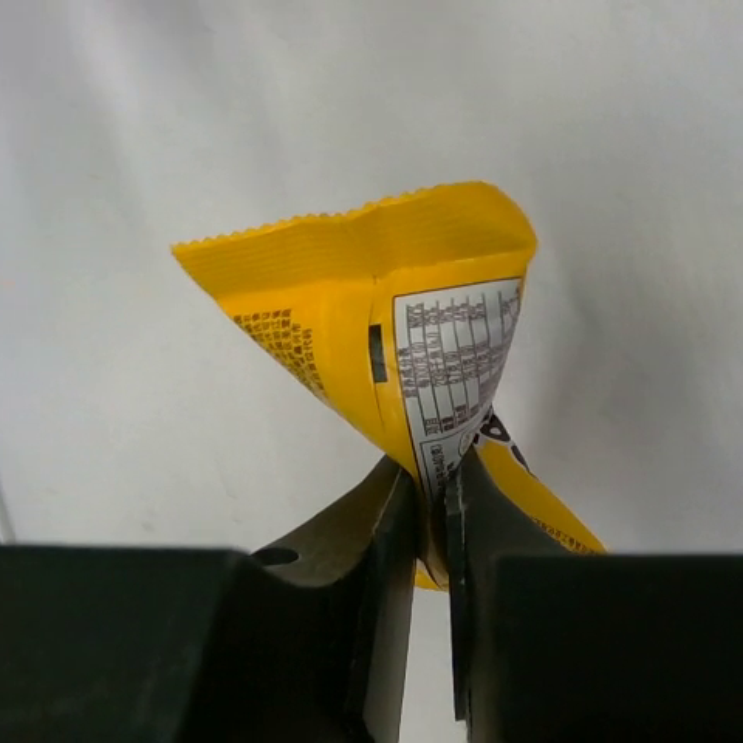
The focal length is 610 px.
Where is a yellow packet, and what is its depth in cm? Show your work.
Pixel: (387, 301)
Endpoints: (325, 402), (534, 235)
Apparent size = sqrt((534 - 325)^2 + (402 - 235)^2) = 268 px
Actual size ≈ 4.8 cm
Depth = focal length * actual size / apparent size = 610 * 4.8 / 268 = 10.9 cm
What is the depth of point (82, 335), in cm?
30.9
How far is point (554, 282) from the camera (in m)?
0.227
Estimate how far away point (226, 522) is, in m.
0.287
